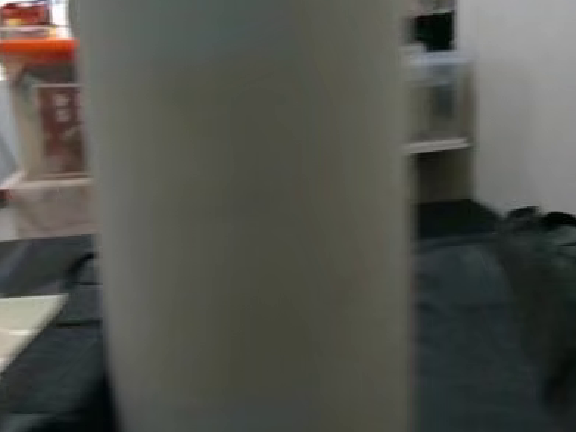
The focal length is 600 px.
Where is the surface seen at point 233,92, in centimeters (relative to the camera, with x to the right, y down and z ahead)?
(-0.5, -1.2, 5.6)

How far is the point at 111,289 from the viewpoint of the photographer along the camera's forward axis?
63 millimetres

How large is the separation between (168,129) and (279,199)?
13mm

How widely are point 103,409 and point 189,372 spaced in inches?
0.40

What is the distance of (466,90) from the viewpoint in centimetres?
91.8

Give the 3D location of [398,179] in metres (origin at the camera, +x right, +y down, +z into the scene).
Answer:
(0.012, -0.004, 0.066)

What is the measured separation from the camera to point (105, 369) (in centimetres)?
6.4

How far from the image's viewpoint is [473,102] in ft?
3.002

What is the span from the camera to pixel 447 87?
91.8 centimetres

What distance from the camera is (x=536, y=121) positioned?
0.782m

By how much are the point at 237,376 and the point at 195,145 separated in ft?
0.075

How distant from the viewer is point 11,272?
792mm

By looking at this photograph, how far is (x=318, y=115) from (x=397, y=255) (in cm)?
1.8

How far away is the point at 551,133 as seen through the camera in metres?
0.762

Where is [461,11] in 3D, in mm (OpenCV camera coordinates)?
(270, -319, 907)

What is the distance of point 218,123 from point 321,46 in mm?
13

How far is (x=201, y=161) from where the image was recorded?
0.187 feet
